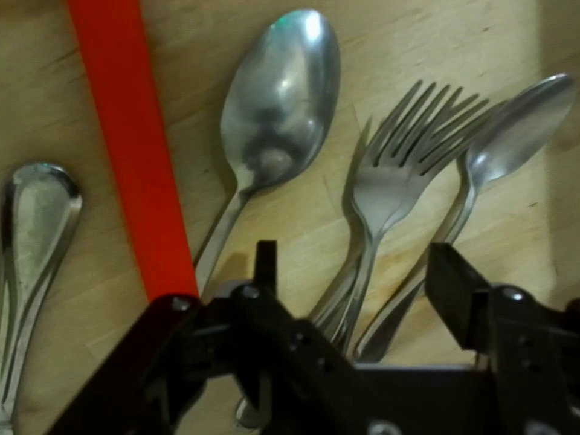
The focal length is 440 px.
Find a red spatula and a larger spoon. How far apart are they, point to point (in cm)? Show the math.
Red spatula: at (134, 151), depth: about 15.0 cm
Larger spoon: at (281, 103), depth: about 15.8 cm
Gap across the image: about 5.3 cm
Depth gap = 15.8 - 15.0 = 0.8 cm
Straight-line distance = sqrt(gap across the image^2 + depth gap^2) = sqrt(5.3^2 + 0.8^2) = 5.4 cm
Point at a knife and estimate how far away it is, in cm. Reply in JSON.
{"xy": [35, 229], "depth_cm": 15.7}
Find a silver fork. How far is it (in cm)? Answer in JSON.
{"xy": [385, 187], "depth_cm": 19.5}
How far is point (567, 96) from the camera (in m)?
0.180
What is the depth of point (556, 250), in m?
0.249
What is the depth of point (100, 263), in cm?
17.7
